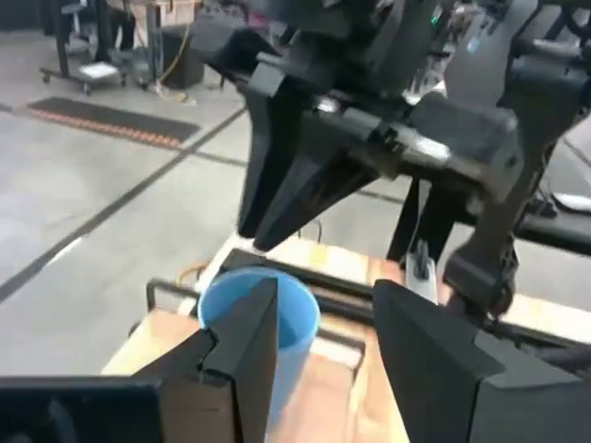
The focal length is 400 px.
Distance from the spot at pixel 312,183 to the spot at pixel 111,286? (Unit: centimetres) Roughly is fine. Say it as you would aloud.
One hundred seventy-one centimetres
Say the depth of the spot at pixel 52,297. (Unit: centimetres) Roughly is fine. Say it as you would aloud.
One hundred fifty-eight centimetres
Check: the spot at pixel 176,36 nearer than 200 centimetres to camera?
No
